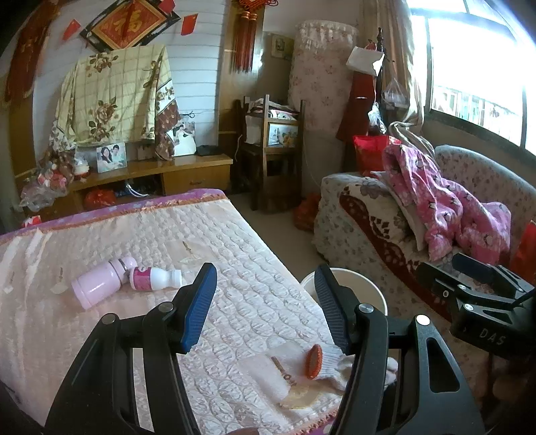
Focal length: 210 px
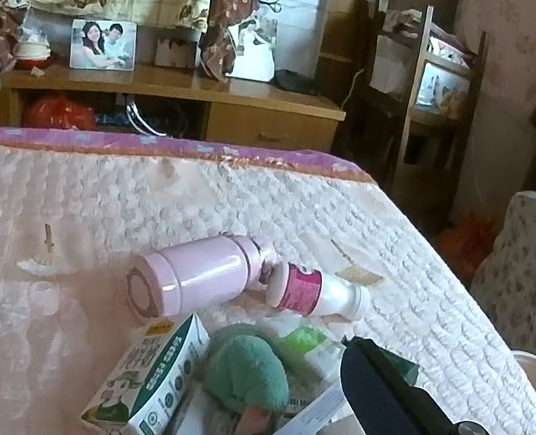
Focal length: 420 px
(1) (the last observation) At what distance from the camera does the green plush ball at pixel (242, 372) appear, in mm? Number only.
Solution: 277
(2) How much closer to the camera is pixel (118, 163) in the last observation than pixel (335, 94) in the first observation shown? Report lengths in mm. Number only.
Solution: 764
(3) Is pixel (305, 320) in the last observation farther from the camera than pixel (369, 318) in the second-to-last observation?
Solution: Yes
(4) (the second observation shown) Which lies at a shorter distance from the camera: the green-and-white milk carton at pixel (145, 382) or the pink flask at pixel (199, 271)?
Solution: green-and-white milk carton
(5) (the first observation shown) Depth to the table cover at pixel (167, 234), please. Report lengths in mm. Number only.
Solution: 552
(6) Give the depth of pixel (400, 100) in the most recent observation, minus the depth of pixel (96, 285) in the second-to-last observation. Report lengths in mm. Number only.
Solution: 1235
